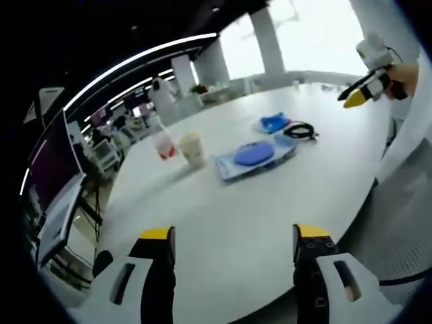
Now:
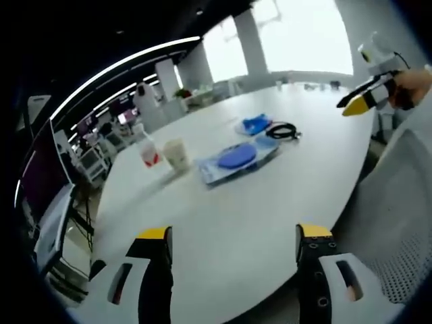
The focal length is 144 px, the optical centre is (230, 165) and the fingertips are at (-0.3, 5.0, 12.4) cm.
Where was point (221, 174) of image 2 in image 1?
[238, 171]
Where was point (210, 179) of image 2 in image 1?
[226, 175]
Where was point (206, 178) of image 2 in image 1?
[223, 174]
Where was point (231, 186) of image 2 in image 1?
[246, 184]
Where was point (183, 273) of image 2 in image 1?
[188, 272]
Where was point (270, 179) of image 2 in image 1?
[286, 179]
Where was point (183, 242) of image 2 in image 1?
[192, 239]
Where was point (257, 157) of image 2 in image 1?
[275, 156]
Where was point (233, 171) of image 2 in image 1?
[250, 169]
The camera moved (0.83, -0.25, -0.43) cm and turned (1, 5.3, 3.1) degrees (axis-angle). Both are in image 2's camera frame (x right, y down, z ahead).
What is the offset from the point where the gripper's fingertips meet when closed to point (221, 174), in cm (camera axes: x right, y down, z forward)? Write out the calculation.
In image 1: (238, 171)
Lens distortion: small
Without the rotation = (238, 171) rotated by (-1, -5.3, -3.1) degrees = (225, 173)
Disparity in x = 225 - 221 = 4 px, too small to triangulate
Depth ≈ 33.2 cm
Right of the camera = (x - centre x) * depth / focal length = (221 - 230) * 33.2 / 144 = -2.1 cm
Down from the camera = (y - centre y) * depth / focal length = (174 - 165) * 33.2 / 144 = 2.1 cm
From the fingertips = (right, down, depth) - fingertips = (-2.1, 2.1, 33.2) - (-0.3, 5.0, 12.4) = (-1.8, -2.9, 20.8) cm
Is that point where the fingertips would close? no
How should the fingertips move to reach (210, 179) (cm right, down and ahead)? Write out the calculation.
In image 1: (226, 175)
Lens distortion: small
Without the rotation = (226, 175) rotated by (-1, -5.3, -3.1) degrees = (213, 178)
Disparity in x = 213 - 210 = 3 px, too small to triangulate
Depth ≈ 32.1 cm
Right of the camera = (x - centre x) * depth / focal length = (210 - 230) * 32.1 / 144 = -4.5 cm
Down from the camera = (y - centre y) * depth / focal length = (179 - 165) * 32.1 / 144 = 3.1 cm
From the fingertips = (right, down, depth) - fingertips = (-4.5, 3.1, 32.1) - (-0.3, 5.0, 12.4) = (-4.2, -1.9, 19.7) cm
Is that point where the fingertips would close? no
